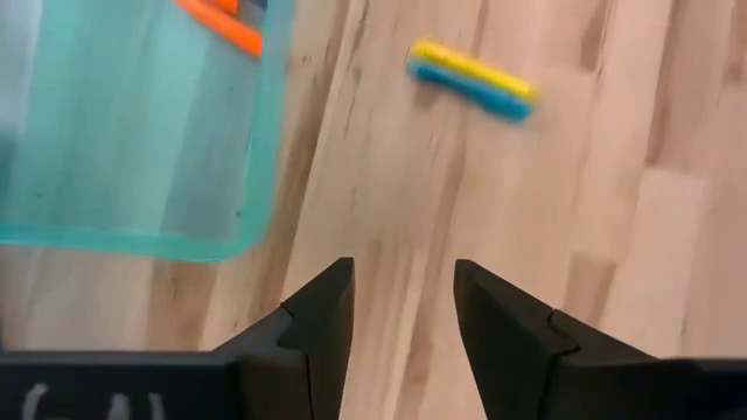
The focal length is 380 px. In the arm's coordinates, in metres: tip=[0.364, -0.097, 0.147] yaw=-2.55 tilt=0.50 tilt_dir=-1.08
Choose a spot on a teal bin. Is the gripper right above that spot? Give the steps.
Teal bin: pixel (141, 105)
Spot straight below the gripper: (381, 274)
Gap right in the picture ≈ -0.160 m
Gap up in the picture ≈ 0.111 m
Picture right, in the arm's axes = (cos(yaw), sin(yaw)) = (cos(-2.55), sin(-2.55)) = (-0.830, -0.558)
Picture up, in the arm's axes = (-sin(yaw), cos(yaw)) = (0.558, -0.830)
Move = gap right · picture right + gap up · picture up = -0.160 · (-0.830, -0.558) + 0.111 · (0.558, -0.830) = (0.195, -0.003) m
New position = tip + move = (0.364, -0.097) + (0.195, -0.003) = (0.559, -0.100) m
Distance to move = √(0.195² + (-0.003)²) = 0.195 m
Lined up (within 0.02 m)? 0.195 ≥ 0.02, so no
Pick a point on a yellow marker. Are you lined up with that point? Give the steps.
Yellow marker: pixel (426, 50)
Spot straight below the gripper: (381, 274)
Gap right in the picture ≈ 0.029 m
Gap up in the picture ≈ 0.147 m
Picture right, in the arm's axes = (cos(yaw), sin(yaw)) = (cos(-2.55), sin(-2.55)) = (-0.830, -0.558)
Picture up, in the arm's axes = (-sin(yaw), cos(yaw)) = (0.558, -0.830)
Move = gap right · picture right + gap up · picture up = 0.029 · (-0.830, -0.558) + 0.147 · (0.558, -0.830) = (0.058, -0.138) m
New position = tip + move = (0.364, -0.097) + (0.058, -0.138) = (0.422, -0.235) m
Distance to move = √(0.058² + (-0.138)²) = 0.150 m
Lined up (within 0.02 m)? 0.150 ≥ 0.02, so no
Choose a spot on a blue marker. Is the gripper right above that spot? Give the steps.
Blue marker: pixel (498, 103)
Spot straight below the gripper: (381, 274)
Gap right in the picture ≈ 0.078 m
Gap up in the picture ≈ 0.112 m
Picture right, in the arm's axes = (cos(yaw), sin(yaw)) = (cos(-2.55), sin(-2.55)) = (-0.830, -0.558)
Picture up, in the arm's axes = (-sin(yaw), cos(yaw)) = (0.558, -0.830)
Move = gap right · picture right + gap up · picture up = 0.078 · (-0.830, -0.558) + 0.112 · (0.558, -0.830) = (-0.002, -0.136) m
New position = tip + move = (0.364, -0.097) + (-0.002, -0.136) = (0.362, -0.233) m
Distance to move = √((-0.002)² + (-0.136)²) = 0.136 m
Lined up (within 0.02 m)? 0.136 ≥ 0.02, so no
